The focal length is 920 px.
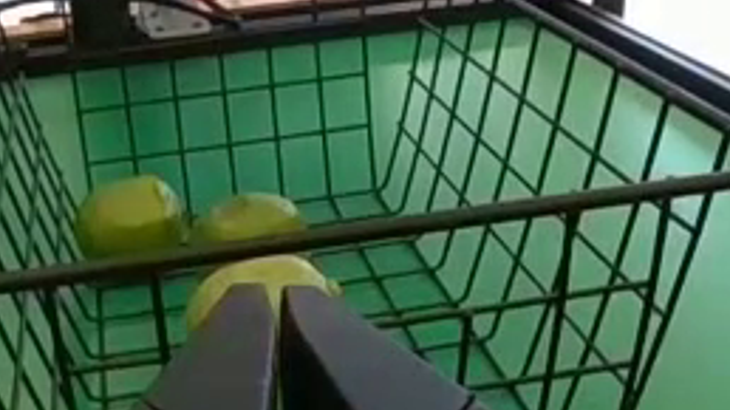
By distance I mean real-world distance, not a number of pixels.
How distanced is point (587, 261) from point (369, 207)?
11.4 cm

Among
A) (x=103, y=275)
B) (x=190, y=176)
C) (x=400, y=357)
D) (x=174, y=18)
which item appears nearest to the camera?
(x=400, y=357)

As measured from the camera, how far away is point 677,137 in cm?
55.8

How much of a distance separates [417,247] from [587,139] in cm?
15.4

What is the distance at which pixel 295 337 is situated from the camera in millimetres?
90

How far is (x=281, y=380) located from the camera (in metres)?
0.094

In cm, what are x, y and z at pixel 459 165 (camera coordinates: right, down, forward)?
(5.1, -2.3, 53.2)

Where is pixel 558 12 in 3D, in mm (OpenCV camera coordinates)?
(154, -158, 781)

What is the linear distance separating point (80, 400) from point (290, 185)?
20.2 cm

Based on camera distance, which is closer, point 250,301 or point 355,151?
point 250,301

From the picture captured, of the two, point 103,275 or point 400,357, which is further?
point 103,275

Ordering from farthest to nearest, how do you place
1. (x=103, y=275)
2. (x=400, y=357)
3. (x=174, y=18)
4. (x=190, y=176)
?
(x=174, y=18) → (x=190, y=176) → (x=103, y=275) → (x=400, y=357)

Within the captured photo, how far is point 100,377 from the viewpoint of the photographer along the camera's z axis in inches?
14.10

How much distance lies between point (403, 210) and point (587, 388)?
0.514 feet

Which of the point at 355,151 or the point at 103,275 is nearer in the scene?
the point at 103,275

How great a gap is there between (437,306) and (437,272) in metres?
0.026

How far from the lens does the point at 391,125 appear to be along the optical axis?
23.04 inches

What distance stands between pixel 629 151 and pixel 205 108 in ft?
0.887

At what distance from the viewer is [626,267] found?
1.422ft

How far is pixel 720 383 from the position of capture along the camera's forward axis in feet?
1.196

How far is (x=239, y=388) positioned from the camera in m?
0.077

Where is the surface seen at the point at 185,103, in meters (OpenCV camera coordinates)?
(-0.127, -0.071, 0.627)

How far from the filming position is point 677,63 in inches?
25.46
